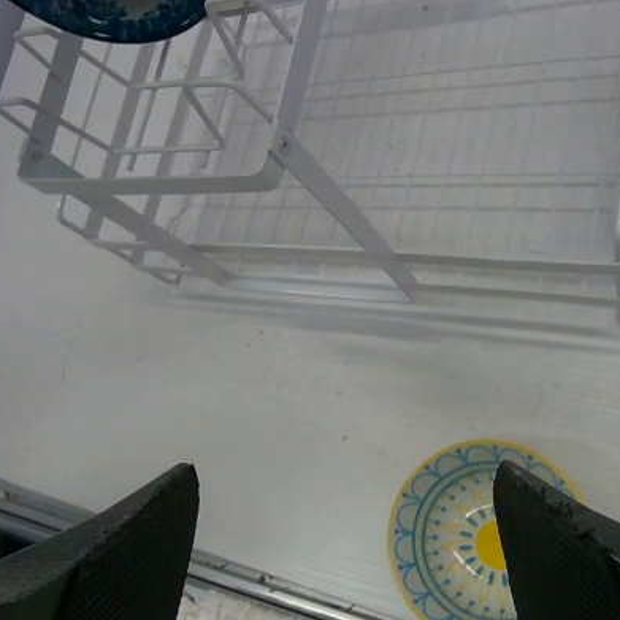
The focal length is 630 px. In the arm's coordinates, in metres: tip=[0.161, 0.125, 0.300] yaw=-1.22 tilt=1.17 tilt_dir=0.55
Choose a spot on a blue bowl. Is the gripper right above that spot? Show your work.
Blue bowl: at (129, 26)
Spot straight below the gripper: (540, 517)
Gap right in the picture ≈ -0.123 m
Gap up in the picture ≈ 0.207 m
Picture right, in the arm's axes = (cos(yaw), sin(yaw)) = (cos(-1.22), sin(-1.22)) = (0.344, -0.939)
Picture up, in the arm's axes = (-sin(yaw), cos(yaw)) = (0.939, 0.344)
Move = gap right · picture right + gap up · picture up = -0.123 · (0.344, -0.939) + 0.207 · (0.939, 0.344) = (0.152, 0.187) m
New position = tip + move = (0.161, 0.125) + (0.152, 0.187) = (0.313, 0.312) m
Length of the move = √(0.152² + 0.187²) = 0.241 m
Lined up (within 0.02 m)? 0.241 ≥ 0.02, so no
